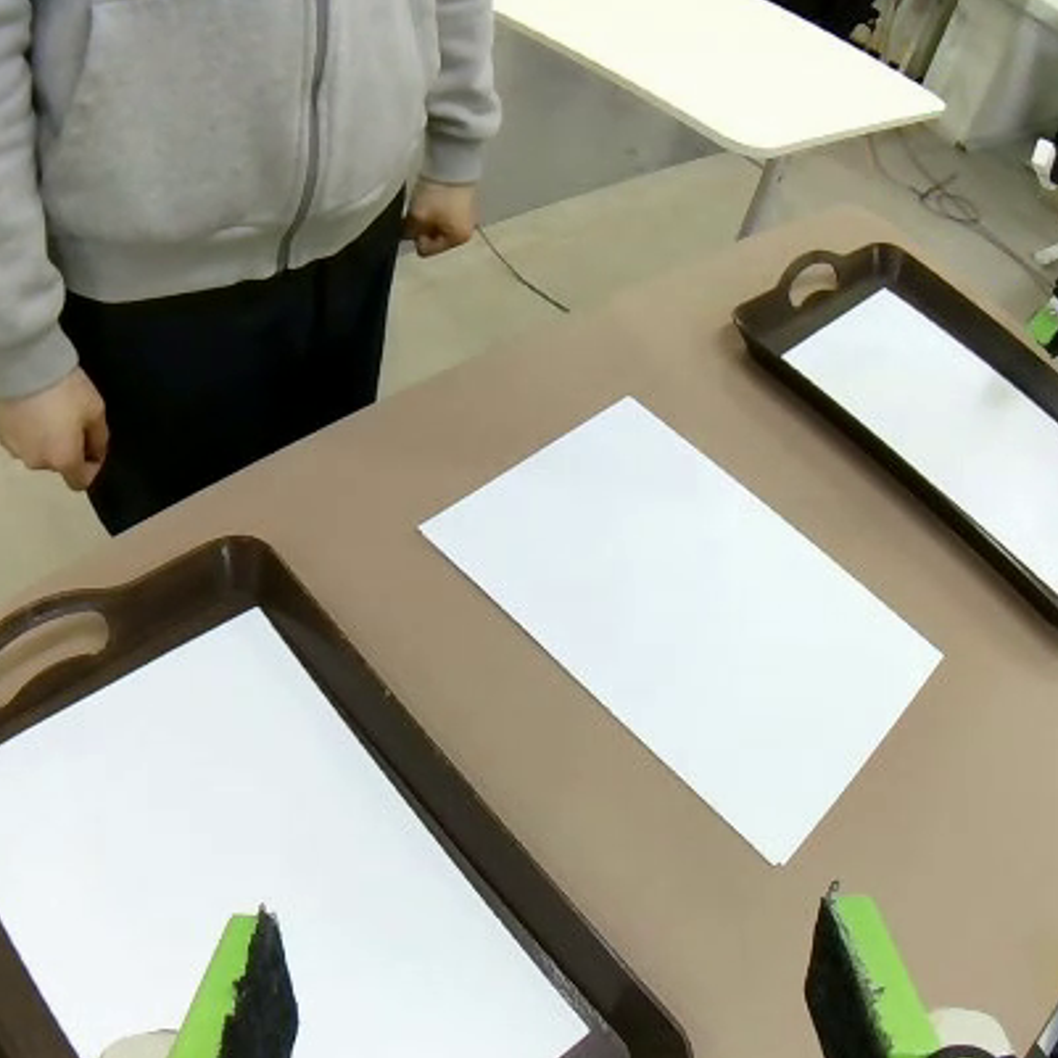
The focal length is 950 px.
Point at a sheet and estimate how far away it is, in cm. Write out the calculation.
Pixel: (718, 634)
Edge pixels: (534, 454), (862, 765)
Size in pixels = sqrt((862 - 534)^2 + (765 - 454)^2) = 452 px
Actual size ≈ 29.7 cm
Distance from the camera = focal length * actual size / size in pixels = 950 * 29.7 / 452 = 62.4 cm
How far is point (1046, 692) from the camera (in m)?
0.61
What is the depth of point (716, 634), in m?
0.59
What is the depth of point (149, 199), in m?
0.56
